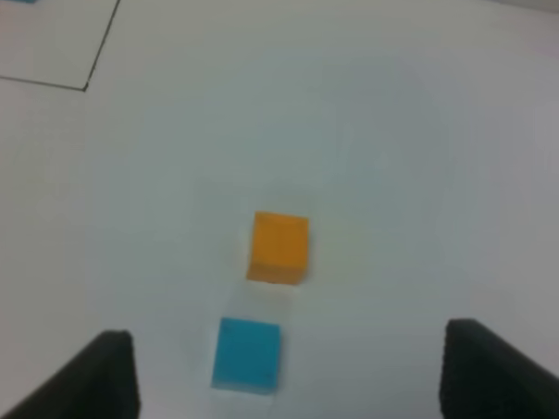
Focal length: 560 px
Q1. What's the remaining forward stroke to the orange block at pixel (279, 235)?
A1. Along where the gripper points, the separation between its tips and the orange block at pixel (279, 235) is 26.6 cm.

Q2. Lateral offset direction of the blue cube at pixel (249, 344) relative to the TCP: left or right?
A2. In the photo, the blue cube at pixel (249, 344) is found to the left of the gripper.

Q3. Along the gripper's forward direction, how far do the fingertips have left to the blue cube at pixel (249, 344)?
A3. Along the tool axis, the blue cube at pixel (249, 344) sits beyond the tool tip by 20.5 cm.

